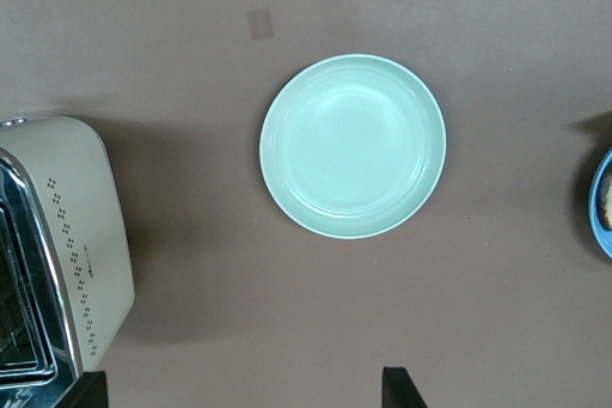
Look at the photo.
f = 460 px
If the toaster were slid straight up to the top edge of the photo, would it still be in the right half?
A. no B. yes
A. no
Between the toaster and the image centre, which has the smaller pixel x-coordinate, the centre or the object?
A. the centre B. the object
B. the object
